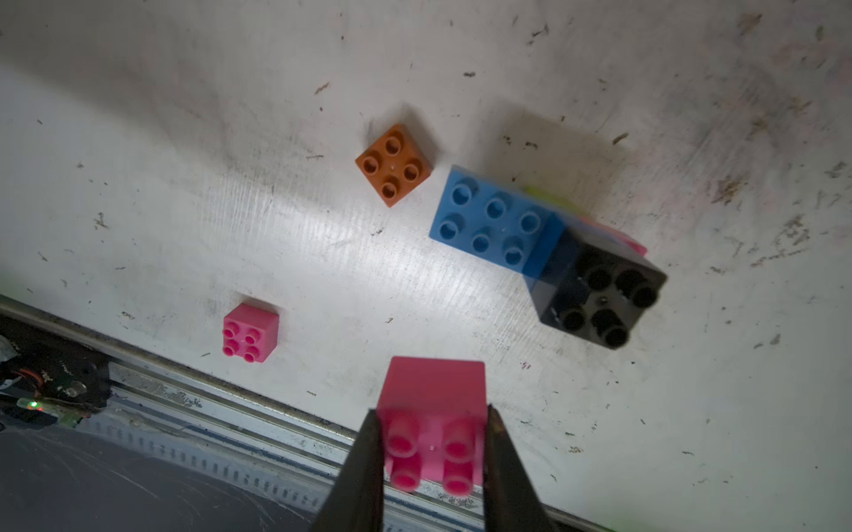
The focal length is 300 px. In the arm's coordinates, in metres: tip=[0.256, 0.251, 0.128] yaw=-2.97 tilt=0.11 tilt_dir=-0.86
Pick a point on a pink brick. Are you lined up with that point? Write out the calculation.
Pink brick: at (433, 386)
Going straight down, the gripper lands at: (435, 429)
Gap right in the image ~ -0.001 m
Gap up in the image ~ 0.014 m
Image right, in the arm's axes = (cos(yaw), sin(yaw)) = (cos(-2.97), sin(-2.97)) = (-0.985, -0.171)
Image up, in the arm's axes = (-sin(yaw), cos(yaw)) = (0.171, -0.985)
Move = gap right * image right + gap up * image up = -0.001 * (-0.985, -0.171) + 0.014 * (0.171, -0.985) = (0.003, -0.014) m
New position = tip + move = (0.256, 0.251) + (0.003, -0.014) = (0.259, 0.237) m
Length of the move = sqrt(0.003**2 + (-0.014)**2) = 0.014 m
Lined up (within 0.02 m)? 0.014 < 0.02, so yes
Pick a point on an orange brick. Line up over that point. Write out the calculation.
Orange brick: at (393, 165)
Going straight down, the gripper lands at: (435, 429)
Gap right in the image ~ -0.030 m
Gap up in the image ~ 0.067 m
Image right, in the arm's axes = (cos(yaw), sin(yaw)) = (cos(-2.97), sin(-2.97)) = (-0.985, -0.171)
Image up, in the arm's axes = (-sin(yaw), cos(yaw)) = (0.171, -0.985)
Move = gap right * image right + gap up * image up = -0.030 * (-0.985, -0.171) + 0.067 * (0.171, -0.985) = (0.041, -0.061) m
New position = tip + move = (0.256, 0.251) + (0.041, -0.061) = (0.297, 0.190) m
Length of the move = sqrt(0.041**2 + (-0.061)**2) = 0.073 m
Lined up already (within 0.02 m)? 0.073 >= 0.02, so no
